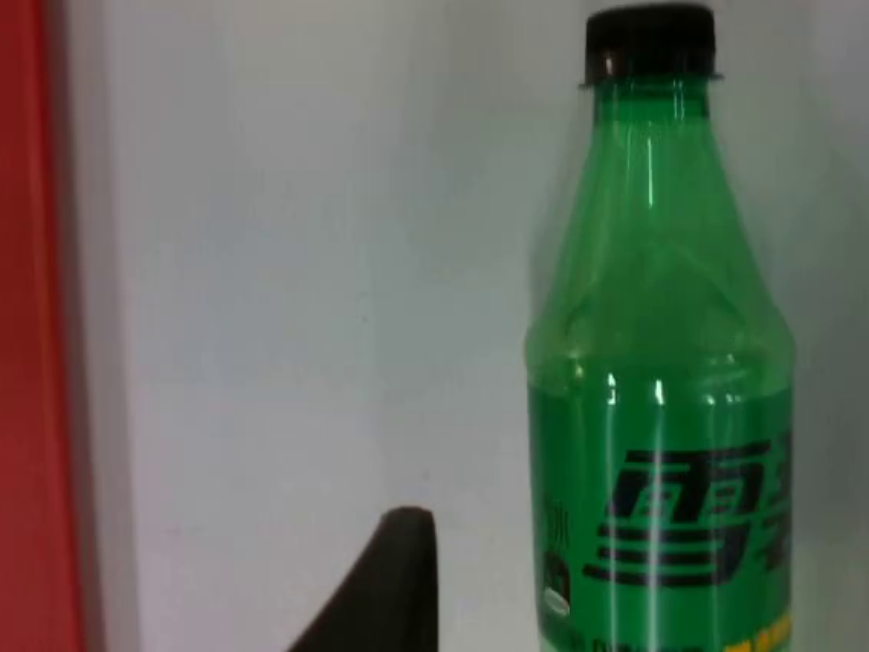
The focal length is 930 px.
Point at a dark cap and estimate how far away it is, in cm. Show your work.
Location: (642, 40)
Edge pixels: (587, 46), (714, 38)
Apparent span = √((714 - 587)² + (46 - 38)²) = 127 px
Physical span ≈ 2.8 cm
Depth = focal length × physical span / apparent span = 930 × 2.8 / 127 = 20.5 cm
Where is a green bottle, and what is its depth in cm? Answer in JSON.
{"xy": [659, 344], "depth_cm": 19.6}
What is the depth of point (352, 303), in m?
0.26
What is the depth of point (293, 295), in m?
0.27
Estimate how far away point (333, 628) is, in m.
0.09
